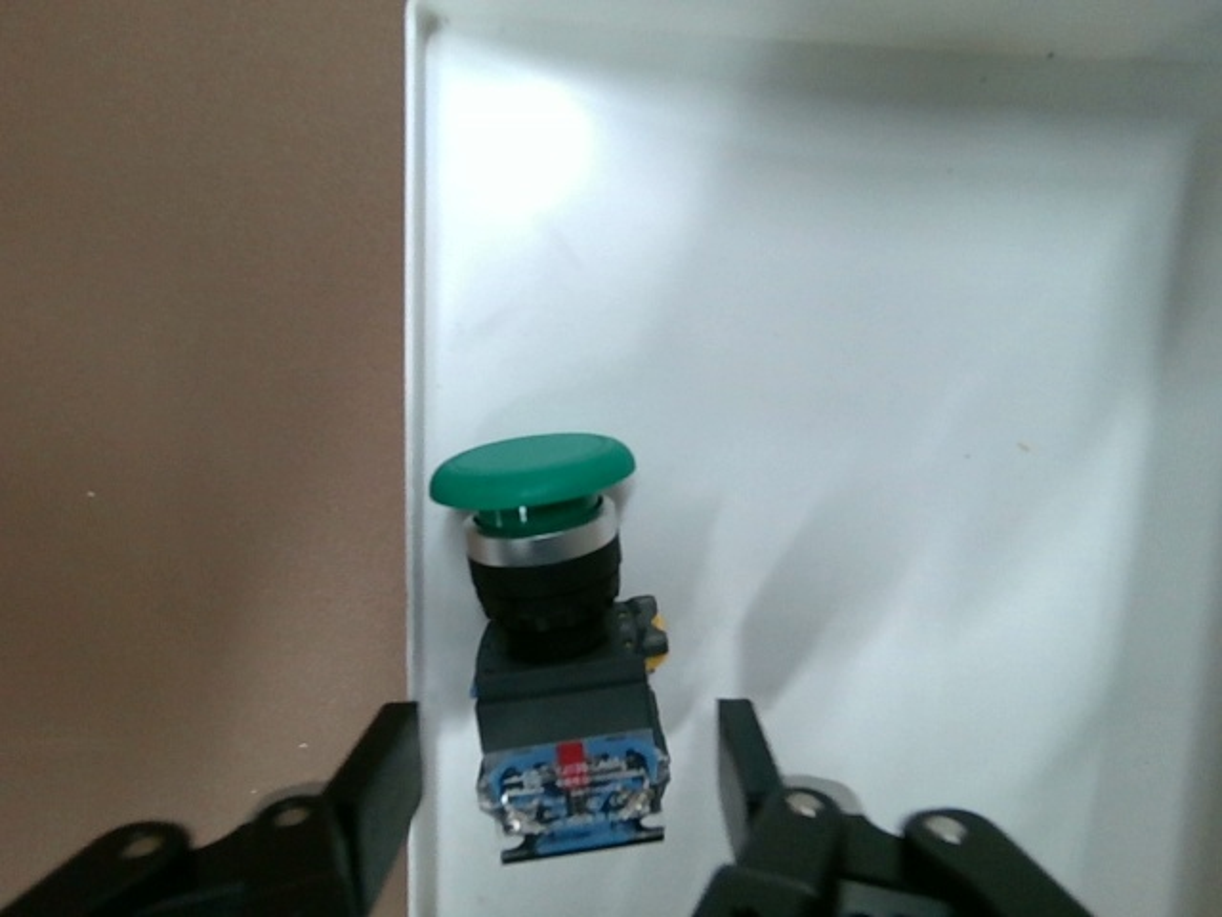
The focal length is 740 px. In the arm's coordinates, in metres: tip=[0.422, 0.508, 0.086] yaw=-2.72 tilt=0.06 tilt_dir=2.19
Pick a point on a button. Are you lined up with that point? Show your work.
Button: pixel (556, 633)
Spot straight below the gripper: (567, 730)
Error right in the picture ≈ -0.002 m
Error up in the picture ≈ 0.023 m
Picture right, in the arm's axes = (cos(yaw), sin(yaw)) = (cos(-2.72), sin(-2.72)) = (-0.912, -0.409)
Picture up, in the arm's axes = (-sin(yaw), cos(yaw)) = (0.409, -0.912)
Move = error right * picture right + error up * picture up = -0.002 * (-0.912, -0.409) + 0.023 * (0.409, -0.912) = (0.011, -0.020) m
Goal = tip + move = (0.422, 0.508) + (0.011, -0.020) = (0.433, 0.488) m
Distance to move = sqrt(0.011^2 + (-0.020)^2) = 0.023 m
Lined up (within 0.02 m)? 0.023 >= 0.02, so no
